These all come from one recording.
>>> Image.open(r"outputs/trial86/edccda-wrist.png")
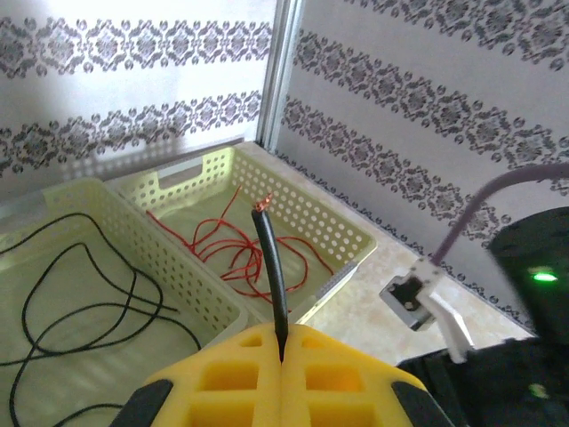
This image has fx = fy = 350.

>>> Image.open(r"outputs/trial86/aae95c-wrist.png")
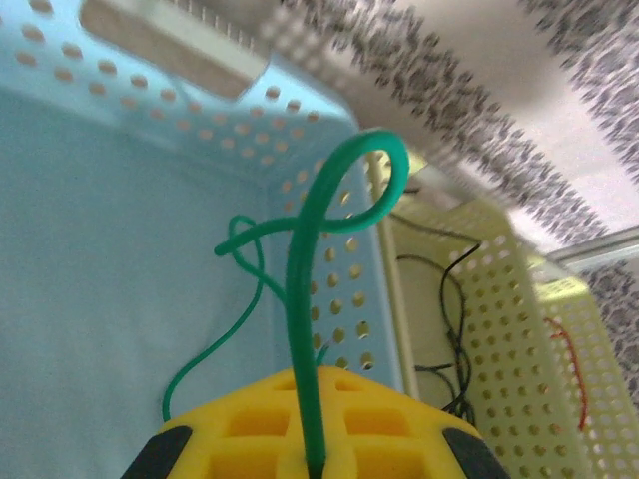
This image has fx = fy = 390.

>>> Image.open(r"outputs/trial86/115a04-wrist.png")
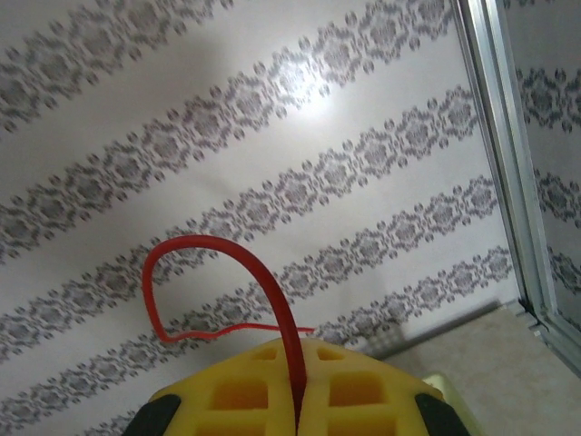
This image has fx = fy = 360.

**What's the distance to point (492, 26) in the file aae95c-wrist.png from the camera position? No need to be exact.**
34 cm

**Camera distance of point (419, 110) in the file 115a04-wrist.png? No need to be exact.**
46 cm

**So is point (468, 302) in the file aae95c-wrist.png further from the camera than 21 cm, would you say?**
Yes

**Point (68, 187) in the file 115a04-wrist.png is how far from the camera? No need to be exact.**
46 cm

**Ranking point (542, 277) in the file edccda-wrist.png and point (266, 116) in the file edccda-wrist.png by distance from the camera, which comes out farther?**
Point (266, 116) in the file edccda-wrist.png

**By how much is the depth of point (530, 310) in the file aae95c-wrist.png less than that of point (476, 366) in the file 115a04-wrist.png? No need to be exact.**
19 cm

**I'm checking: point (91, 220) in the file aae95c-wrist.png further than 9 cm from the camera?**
Yes

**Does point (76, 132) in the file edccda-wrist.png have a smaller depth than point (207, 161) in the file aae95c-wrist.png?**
No

